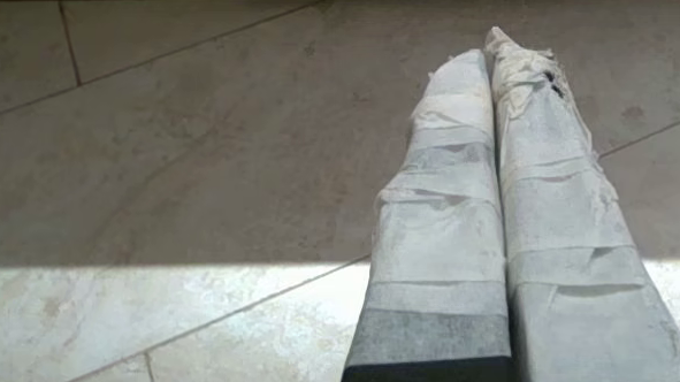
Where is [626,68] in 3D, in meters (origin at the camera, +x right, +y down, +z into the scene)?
(0.338, -0.143, 0.833)

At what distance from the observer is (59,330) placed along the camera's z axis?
79.3cm

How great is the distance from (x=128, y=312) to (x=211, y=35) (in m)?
0.346

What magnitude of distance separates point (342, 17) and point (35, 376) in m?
0.509

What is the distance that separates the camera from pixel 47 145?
888 mm

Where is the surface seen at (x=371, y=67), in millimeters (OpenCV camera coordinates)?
(39, -148, 880)

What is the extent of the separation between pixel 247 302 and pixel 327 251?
9.3cm

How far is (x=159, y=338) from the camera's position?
0.774 m

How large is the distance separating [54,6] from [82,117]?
7.14 inches

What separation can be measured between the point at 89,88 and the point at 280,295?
0.357 meters

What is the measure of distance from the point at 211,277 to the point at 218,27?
32.4 cm

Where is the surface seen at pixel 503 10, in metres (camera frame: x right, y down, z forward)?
(0.204, -0.224, 0.891)

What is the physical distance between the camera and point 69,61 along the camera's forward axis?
93.5 centimetres

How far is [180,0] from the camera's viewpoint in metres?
0.958

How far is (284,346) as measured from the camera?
2.466 feet

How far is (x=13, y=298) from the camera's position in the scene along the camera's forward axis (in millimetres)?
814

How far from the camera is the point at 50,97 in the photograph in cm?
91.6

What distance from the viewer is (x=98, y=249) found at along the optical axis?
2.708ft
